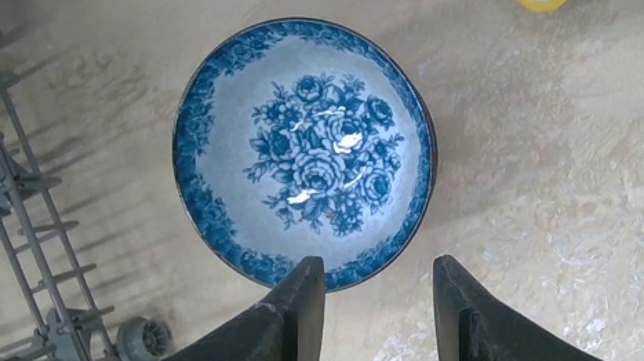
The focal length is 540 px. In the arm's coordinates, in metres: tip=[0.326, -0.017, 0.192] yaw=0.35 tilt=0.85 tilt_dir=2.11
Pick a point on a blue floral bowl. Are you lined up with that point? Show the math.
Blue floral bowl: pixel (306, 139)
Spot straight below the gripper: (422, 232)
Error right in the image: about -0.064 m
Error up in the image: about 0.043 m
Image right, in the arm's axes = (cos(yaw), sin(yaw)) = (cos(0.35), sin(0.35)) = (0.939, 0.343)
Image up, in the arm's axes = (-sin(yaw), cos(yaw)) = (-0.343, 0.939)
Move = error right * image right + error up * image up = -0.064 * (0.939, 0.343) + 0.043 * (-0.343, 0.939) = (-0.075, 0.018) m
New position = tip + move = (0.326, -0.017) + (-0.075, 0.018) = (0.251, 0.001) m
Distance to move = sqrt((-0.075)^2 + 0.018^2) = 0.077 m
Lined up (within 0.02 m)? 0.077 >= 0.02, so no
